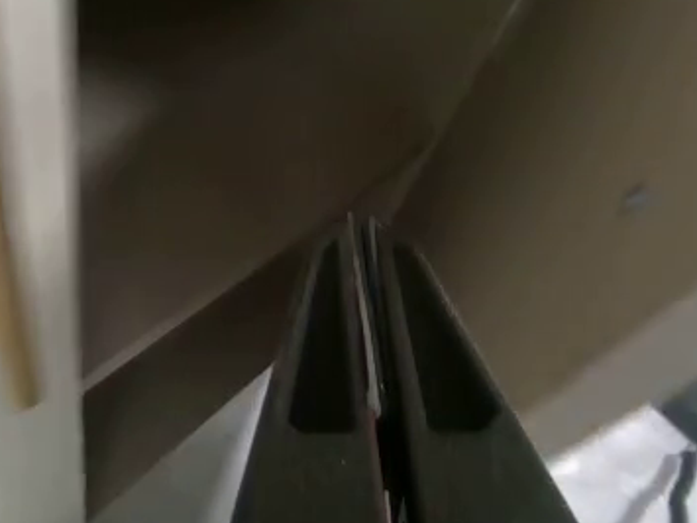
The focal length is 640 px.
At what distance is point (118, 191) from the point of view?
467 mm

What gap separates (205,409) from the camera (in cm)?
69.3

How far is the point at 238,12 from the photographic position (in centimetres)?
64.2

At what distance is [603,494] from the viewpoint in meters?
0.936

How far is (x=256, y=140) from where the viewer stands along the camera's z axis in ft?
1.802

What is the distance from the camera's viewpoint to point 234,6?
645 mm

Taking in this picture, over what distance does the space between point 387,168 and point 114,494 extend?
0.412 metres

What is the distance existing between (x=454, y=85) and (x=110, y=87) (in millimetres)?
296

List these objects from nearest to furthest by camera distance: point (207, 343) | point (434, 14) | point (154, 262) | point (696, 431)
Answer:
point (154, 262) < point (434, 14) < point (207, 343) < point (696, 431)

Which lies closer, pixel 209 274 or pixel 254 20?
pixel 209 274

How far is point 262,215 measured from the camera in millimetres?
508

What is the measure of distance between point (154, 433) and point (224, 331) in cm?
14.7

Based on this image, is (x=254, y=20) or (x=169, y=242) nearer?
(x=169, y=242)

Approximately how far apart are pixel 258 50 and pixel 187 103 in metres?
0.115

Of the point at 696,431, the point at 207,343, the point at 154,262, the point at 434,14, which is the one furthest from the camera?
the point at 696,431

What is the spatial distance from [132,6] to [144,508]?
0.545 meters

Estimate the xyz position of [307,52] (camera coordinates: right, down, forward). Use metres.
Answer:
(-0.043, -0.212, 0.645)

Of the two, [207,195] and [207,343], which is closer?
[207,195]

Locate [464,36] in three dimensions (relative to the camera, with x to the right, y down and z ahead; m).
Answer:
(0.096, -0.188, 0.540)

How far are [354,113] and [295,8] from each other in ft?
0.419

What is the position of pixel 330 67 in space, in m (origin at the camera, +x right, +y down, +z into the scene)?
(-0.019, -0.195, 0.642)

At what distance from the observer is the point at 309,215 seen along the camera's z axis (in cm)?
52.5

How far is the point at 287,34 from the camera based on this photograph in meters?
0.643
